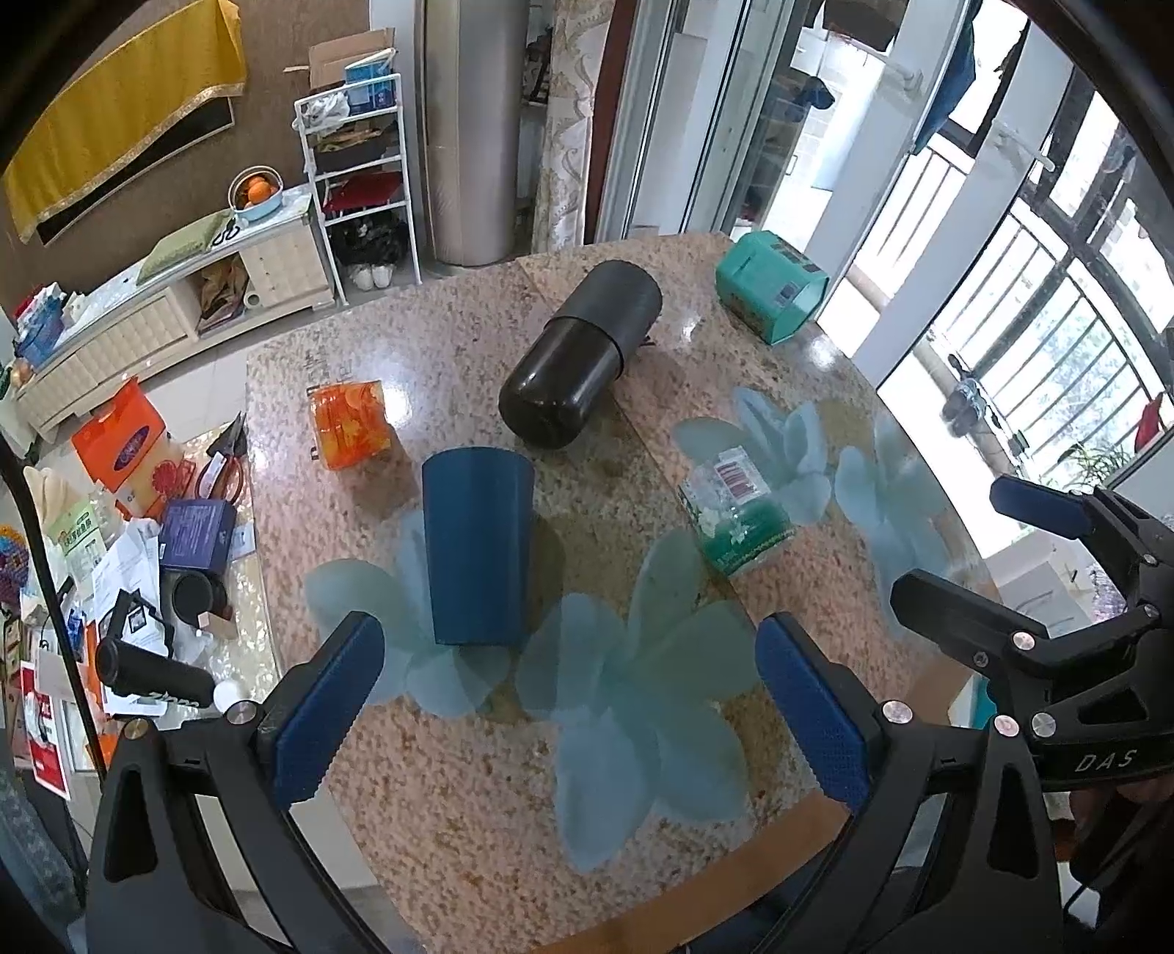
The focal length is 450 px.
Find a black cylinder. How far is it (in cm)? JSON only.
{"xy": [579, 367], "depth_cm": 32.0}
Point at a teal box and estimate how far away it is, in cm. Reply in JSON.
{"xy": [772, 288], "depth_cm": 39.4}
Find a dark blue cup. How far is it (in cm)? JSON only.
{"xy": [476, 547], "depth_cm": 25.4}
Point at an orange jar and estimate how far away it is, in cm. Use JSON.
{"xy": [348, 426], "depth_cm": 28.8}
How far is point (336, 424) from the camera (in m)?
0.28
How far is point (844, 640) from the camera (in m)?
0.31
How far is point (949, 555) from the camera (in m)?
0.36
